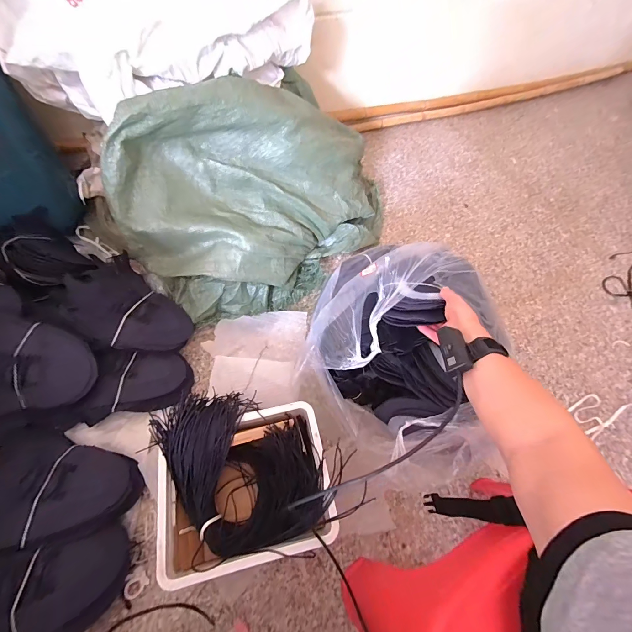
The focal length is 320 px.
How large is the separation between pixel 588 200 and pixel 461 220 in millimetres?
589

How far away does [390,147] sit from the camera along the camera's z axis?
54.56 inches

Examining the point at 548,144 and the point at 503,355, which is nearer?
the point at 503,355

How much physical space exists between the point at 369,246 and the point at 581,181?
1042mm

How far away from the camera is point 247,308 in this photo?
867mm

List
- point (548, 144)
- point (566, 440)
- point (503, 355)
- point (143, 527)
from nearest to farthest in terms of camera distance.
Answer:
point (566, 440) → point (503, 355) → point (143, 527) → point (548, 144)

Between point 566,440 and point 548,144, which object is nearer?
point 566,440

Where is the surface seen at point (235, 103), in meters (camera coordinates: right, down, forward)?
(-0.177, -0.470, 0.699)

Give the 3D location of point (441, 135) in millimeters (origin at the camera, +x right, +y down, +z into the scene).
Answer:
(579, -834, 1460)

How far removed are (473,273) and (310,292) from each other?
0.469m

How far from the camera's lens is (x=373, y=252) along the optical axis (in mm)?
788

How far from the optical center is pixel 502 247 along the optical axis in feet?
3.729

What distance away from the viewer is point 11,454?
660 millimetres

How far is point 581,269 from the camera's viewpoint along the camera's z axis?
110.9cm

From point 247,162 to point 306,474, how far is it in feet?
2.414

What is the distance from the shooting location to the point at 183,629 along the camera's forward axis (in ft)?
1.871

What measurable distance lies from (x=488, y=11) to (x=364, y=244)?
146.6 cm

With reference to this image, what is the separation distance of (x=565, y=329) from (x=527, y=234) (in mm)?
401

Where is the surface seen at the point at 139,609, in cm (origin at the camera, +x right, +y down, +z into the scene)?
(-32.5, 53.9, 58.1)

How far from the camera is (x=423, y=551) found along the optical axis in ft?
2.154

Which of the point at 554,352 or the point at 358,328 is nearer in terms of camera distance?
the point at 358,328

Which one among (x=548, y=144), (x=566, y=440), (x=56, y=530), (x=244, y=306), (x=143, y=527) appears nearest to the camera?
(x=566, y=440)

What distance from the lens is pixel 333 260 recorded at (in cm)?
106.1
